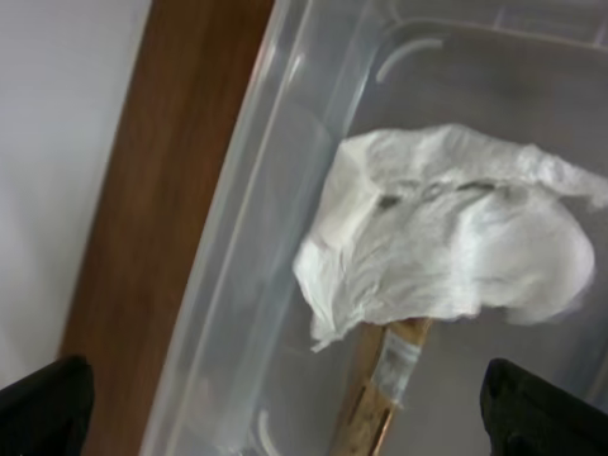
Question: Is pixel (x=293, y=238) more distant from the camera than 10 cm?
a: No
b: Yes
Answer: b

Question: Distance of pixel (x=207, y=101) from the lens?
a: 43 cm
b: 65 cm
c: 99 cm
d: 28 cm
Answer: d

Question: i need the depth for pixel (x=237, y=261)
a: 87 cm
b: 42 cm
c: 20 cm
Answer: c

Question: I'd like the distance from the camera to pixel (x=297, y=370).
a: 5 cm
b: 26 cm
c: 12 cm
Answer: b

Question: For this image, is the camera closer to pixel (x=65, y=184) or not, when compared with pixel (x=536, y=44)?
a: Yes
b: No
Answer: b

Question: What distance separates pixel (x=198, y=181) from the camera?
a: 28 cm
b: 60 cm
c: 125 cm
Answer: a

